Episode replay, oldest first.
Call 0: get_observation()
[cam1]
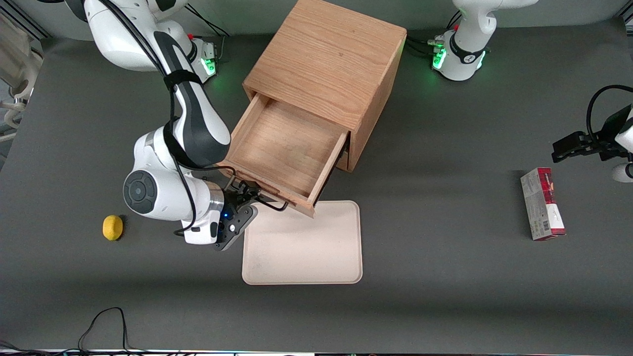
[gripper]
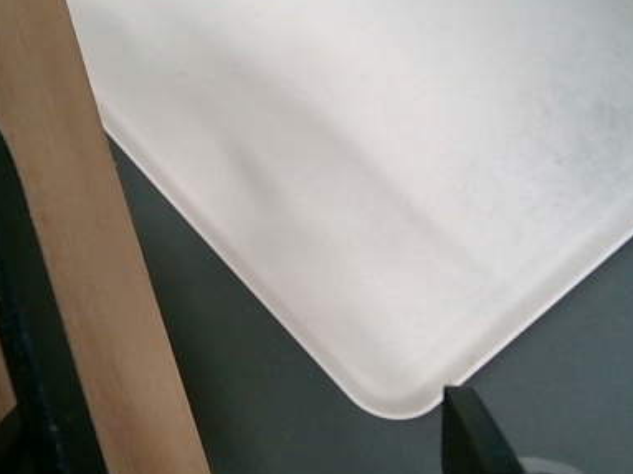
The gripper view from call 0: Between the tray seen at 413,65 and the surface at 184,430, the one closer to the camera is the surface at 184,430.
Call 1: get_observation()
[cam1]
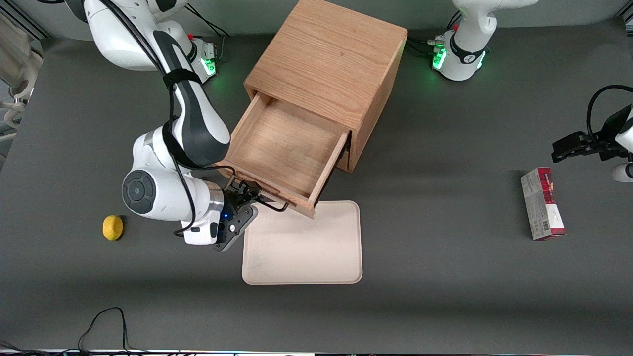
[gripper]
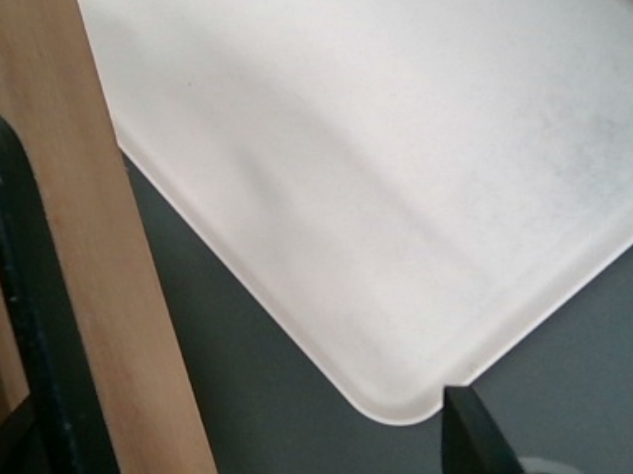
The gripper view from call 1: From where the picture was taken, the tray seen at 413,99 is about 0.36 meters away.
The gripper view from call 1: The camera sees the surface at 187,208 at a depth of 0.41 meters.
